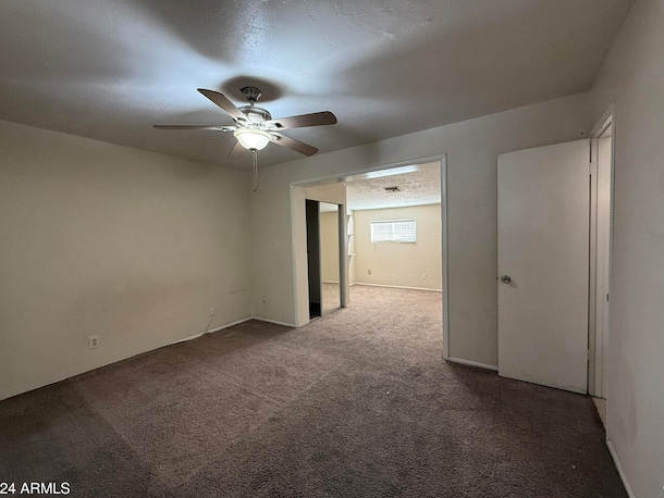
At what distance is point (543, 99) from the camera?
7.47ft

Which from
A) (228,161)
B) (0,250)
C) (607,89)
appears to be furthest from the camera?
(228,161)

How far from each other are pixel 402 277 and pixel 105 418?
6.24 meters

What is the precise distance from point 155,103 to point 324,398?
8.75 feet

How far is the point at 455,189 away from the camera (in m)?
2.75

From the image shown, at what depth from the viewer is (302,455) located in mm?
1646

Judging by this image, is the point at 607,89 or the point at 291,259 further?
the point at 291,259

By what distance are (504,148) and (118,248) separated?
13.3 feet

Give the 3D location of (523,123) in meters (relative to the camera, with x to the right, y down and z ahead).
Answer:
(1.64, -1.08, 2.42)

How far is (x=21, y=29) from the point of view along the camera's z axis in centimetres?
133

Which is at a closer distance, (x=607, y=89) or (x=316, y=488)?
(x=316, y=488)

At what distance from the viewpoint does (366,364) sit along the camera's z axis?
282cm

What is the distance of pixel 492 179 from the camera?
8.42 feet

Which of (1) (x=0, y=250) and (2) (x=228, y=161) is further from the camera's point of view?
(2) (x=228, y=161)

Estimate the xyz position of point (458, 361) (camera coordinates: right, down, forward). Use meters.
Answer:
(1.28, 1.14, 2.80)

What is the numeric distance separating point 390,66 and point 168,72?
4.56ft

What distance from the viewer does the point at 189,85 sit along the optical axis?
190cm

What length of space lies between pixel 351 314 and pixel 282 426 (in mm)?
2864

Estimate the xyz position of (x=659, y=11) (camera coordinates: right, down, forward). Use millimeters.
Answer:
(1269, -922, 1098)

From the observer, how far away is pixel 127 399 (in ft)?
7.52

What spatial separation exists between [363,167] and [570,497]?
299 centimetres

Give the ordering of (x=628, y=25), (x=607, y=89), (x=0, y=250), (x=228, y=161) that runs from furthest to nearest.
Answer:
(x=228, y=161) → (x=0, y=250) → (x=607, y=89) → (x=628, y=25)

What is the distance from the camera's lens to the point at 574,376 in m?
2.20
